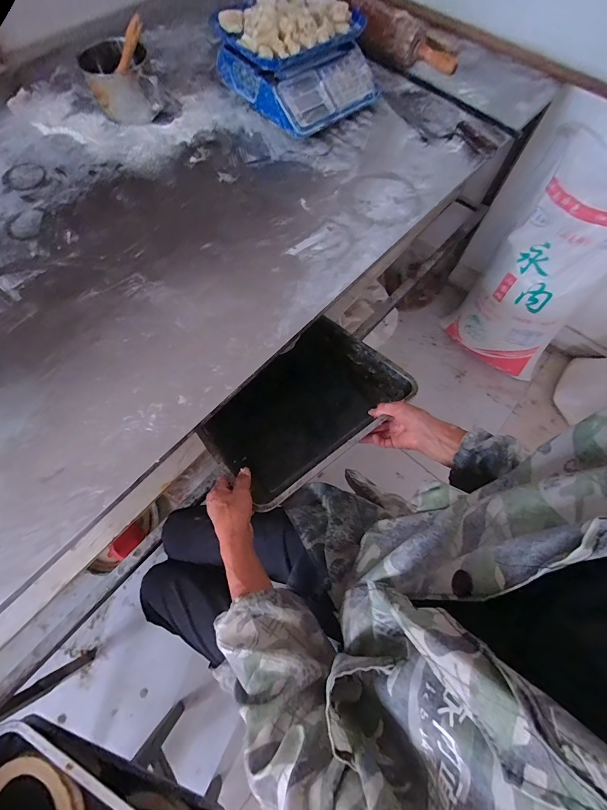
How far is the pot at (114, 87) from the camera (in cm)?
76.7
